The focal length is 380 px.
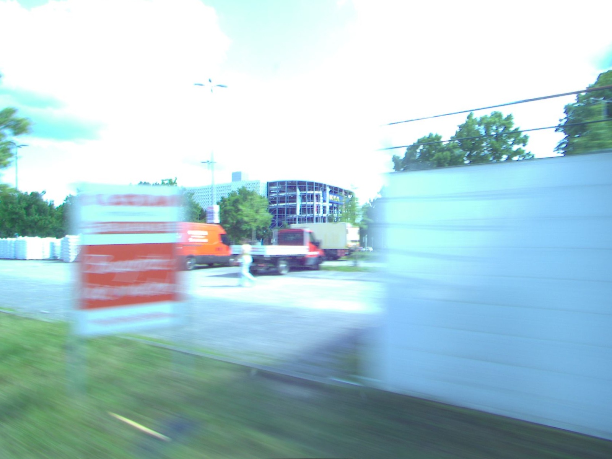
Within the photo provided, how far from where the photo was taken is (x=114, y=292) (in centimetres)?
311

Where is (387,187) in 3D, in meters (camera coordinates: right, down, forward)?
(0.69, -0.34, 3.18)

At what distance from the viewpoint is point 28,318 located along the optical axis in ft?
19.4

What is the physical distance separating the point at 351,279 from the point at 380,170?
43.6 ft

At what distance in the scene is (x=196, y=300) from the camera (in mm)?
9518

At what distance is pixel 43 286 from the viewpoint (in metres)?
12.3

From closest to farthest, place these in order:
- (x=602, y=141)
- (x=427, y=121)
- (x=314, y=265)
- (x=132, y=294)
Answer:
(x=427, y=121), (x=132, y=294), (x=602, y=141), (x=314, y=265)

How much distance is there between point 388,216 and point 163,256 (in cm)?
199

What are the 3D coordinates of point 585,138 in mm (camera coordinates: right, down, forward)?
(11886, -3739, 15976)

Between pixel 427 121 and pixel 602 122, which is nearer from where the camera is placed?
pixel 602 122

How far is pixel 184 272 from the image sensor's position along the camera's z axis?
343cm

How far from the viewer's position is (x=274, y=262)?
1819 cm

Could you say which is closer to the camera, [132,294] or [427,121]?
[427,121]

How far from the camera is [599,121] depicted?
2413 millimetres

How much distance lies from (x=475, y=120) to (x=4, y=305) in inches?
375

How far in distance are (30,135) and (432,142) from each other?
8.96 meters

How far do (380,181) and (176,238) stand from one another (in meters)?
1.86

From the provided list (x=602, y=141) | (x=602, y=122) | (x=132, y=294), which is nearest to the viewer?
(x=602, y=122)

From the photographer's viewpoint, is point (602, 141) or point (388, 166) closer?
point (388, 166)

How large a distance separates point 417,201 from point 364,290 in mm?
9479

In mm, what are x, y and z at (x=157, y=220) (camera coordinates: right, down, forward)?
(-1292, -73, 3286)

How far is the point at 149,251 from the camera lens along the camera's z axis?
128 inches

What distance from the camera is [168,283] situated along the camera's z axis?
11.0 ft
